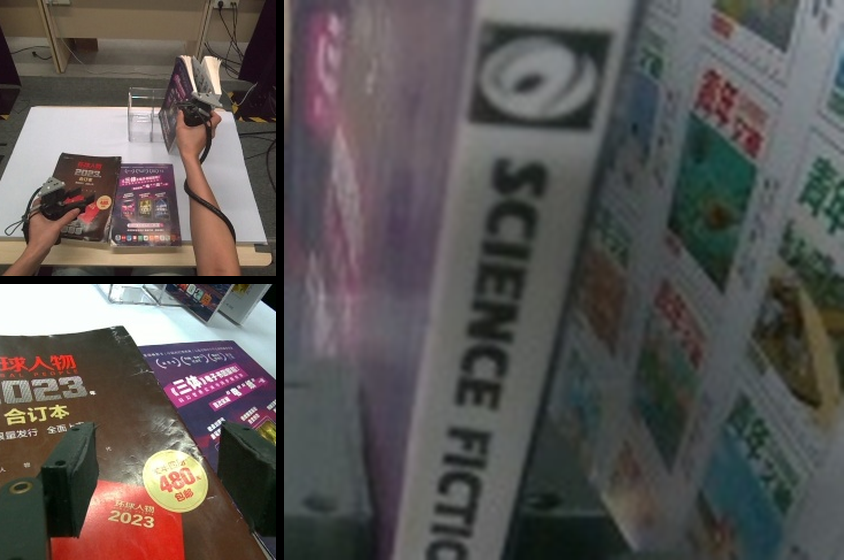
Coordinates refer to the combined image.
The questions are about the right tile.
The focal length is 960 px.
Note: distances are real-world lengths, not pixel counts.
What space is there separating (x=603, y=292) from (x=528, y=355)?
14.4 cm

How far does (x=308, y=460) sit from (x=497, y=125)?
0.041m

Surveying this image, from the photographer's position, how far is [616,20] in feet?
0.163

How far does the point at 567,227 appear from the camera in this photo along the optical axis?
2.14 inches

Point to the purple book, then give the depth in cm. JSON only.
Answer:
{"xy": [471, 283], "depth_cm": 5.5}

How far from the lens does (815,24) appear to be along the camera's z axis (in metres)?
0.133

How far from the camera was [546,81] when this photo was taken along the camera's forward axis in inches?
1.99

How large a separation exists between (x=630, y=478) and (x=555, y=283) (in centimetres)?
13.8

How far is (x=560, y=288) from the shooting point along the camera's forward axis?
0.056 meters

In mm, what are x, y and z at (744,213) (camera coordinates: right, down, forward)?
(24, -9, 149)

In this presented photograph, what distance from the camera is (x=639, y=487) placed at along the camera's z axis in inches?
7.24

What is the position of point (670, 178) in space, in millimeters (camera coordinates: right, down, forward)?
(16, -17, 172)

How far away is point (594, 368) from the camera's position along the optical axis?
0.674 ft

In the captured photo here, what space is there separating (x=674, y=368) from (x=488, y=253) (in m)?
0.118

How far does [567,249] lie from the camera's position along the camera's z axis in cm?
5.5
